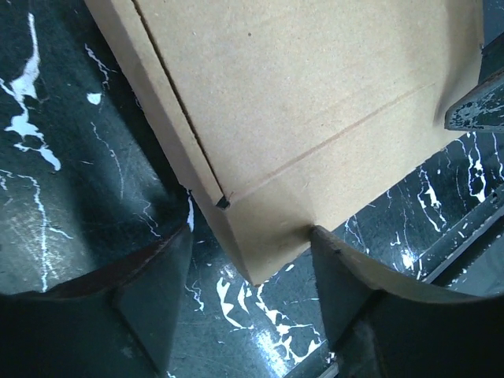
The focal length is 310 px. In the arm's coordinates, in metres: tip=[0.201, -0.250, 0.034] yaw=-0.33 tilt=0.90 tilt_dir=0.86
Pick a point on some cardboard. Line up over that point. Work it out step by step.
Cardboard: pixel (289, 109)
Going straight down, the gripper lands at: (249, 231)
Error right in the picture ≈ 0.005 m
Error up in the picture ≈ 0.054 m
Picture right, in the arm's axes = (cos(yaw), sin(yaw)) = (cos(-0.33), sin(-0.33)) = (0.946, -0.324)
Picture up, in the arm's axes = (-sin(yaw), cos(yaw)) = (0.324, 0.946)
Move = error right × picture right + error up × picture up = 0.005 × (0.946, -0.324) + 0.054 × (0.324, 0.946) = (0.022, 0.049) m
New position = tip + move = (0.201, -0.250) + (0.022, 0.049) = (0.223, -0.201) m
Length of the move = √(0.022² + 0.049²) = 0.054 m
Lined up before the move (within 0.02 m)? 0.054 ≥ 0.02, so no
